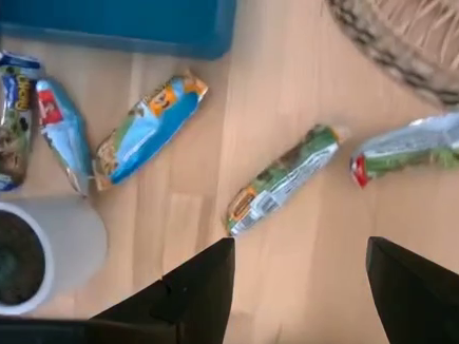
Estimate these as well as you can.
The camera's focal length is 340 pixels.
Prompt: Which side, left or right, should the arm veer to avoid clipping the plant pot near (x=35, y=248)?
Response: Right.

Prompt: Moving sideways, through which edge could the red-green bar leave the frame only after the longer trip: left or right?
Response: Left.

